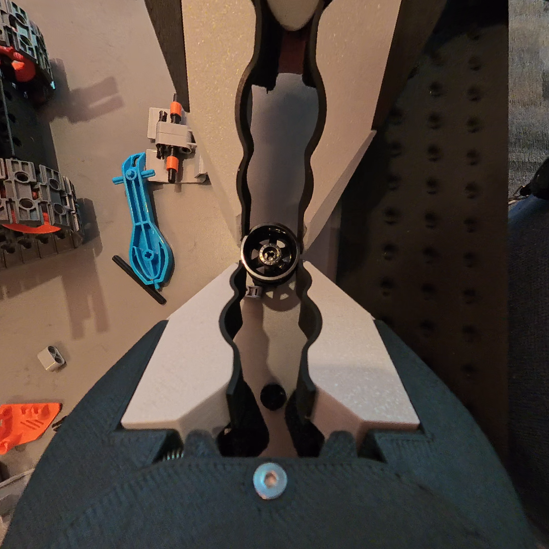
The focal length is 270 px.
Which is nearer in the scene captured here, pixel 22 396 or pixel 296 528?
pixel 296 528

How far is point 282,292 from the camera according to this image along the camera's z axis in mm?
179

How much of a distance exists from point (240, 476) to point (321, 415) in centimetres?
2.8

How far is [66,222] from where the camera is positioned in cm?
16.3

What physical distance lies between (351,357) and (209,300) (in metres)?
0.055

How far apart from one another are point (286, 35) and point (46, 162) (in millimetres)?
176

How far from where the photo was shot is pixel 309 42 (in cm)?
9.6

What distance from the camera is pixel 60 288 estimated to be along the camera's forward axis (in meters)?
0.184

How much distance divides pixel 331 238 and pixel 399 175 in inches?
2.12

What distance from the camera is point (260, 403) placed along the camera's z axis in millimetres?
167

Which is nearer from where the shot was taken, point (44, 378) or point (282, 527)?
point (282, 527)

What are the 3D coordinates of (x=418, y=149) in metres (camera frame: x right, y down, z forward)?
(0.089, -0.076, 0.172)

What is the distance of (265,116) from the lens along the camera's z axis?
0.203 metres

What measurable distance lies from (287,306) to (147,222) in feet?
0.349

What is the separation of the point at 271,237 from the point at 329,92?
0.223 ft

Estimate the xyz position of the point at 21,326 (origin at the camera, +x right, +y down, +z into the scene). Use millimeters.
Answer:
(-172, 36, 180)

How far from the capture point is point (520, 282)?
0.163 m

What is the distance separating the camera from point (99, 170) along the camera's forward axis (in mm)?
200

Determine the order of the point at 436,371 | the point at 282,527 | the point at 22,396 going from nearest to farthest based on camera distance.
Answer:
the point at 282,527 < the point at 436,371 < the point at 22,396

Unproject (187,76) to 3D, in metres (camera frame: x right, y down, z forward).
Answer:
(-0.032, -0.071, 0.104)

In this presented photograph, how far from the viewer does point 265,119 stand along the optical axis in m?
0.203

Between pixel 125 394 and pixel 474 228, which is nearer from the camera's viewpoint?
pixel 125 394

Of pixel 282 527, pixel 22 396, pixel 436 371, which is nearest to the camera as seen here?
pixel 282 527
